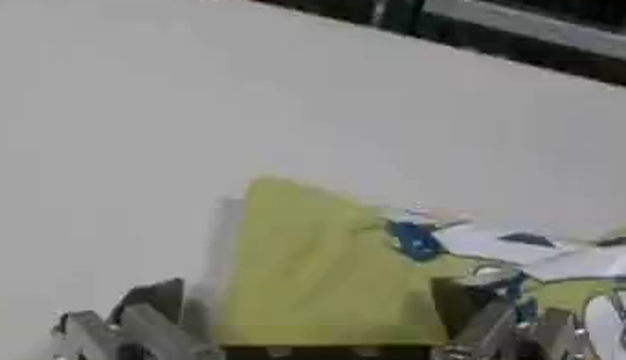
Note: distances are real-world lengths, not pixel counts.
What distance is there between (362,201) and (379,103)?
13.3 cm

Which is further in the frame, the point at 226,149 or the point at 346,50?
the point at 346,50

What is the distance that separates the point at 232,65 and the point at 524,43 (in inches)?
42.58

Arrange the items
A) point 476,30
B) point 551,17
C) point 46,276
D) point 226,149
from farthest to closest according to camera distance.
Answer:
point 476,30
point 551,17
point 226,149
point 46,276

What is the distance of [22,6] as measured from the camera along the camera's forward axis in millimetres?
404

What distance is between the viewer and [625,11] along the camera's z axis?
117.0 cm

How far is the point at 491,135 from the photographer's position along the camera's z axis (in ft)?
1.466

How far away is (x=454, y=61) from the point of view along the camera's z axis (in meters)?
0.560

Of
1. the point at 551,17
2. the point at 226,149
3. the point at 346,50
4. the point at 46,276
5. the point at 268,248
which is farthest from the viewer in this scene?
the point at 551,17

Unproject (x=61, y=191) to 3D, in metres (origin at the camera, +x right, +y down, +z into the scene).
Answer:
(-0.110, 0.005, 0.259)

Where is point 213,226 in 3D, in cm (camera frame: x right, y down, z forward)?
(-4.5, 2.1, 27.0)

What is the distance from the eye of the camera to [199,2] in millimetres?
502

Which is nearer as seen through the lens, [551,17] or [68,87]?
[68,87]

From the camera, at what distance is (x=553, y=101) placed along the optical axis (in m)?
0.542

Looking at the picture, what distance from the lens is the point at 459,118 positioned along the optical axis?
0.456 metres

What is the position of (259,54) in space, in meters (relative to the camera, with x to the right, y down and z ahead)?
(-0.040, -0.094, 0.448)

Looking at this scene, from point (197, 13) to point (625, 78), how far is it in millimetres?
1222

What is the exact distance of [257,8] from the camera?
0.534 meters

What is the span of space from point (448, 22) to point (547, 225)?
40.15 inches

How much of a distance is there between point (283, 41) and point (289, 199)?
0.795ft

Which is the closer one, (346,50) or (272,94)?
(272,94)

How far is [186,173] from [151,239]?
55 mm

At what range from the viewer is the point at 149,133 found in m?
0.319
